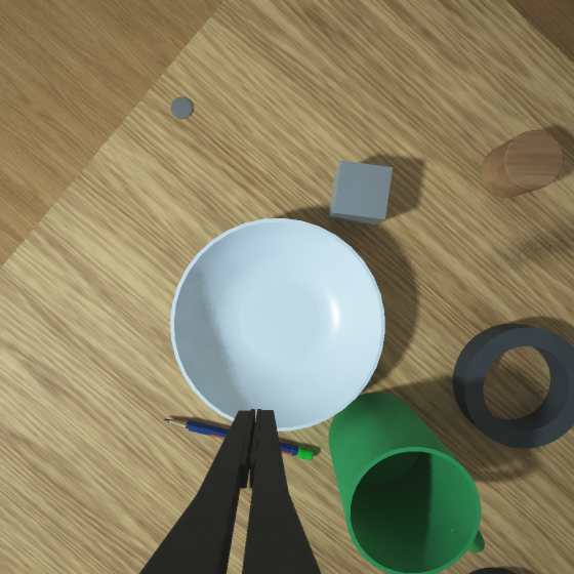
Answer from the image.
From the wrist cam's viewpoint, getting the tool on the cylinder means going up.
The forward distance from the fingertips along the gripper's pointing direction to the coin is 20.8 centimeters.
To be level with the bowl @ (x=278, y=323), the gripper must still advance 20.0 centimeters.
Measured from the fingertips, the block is 21.4 centimeters away.
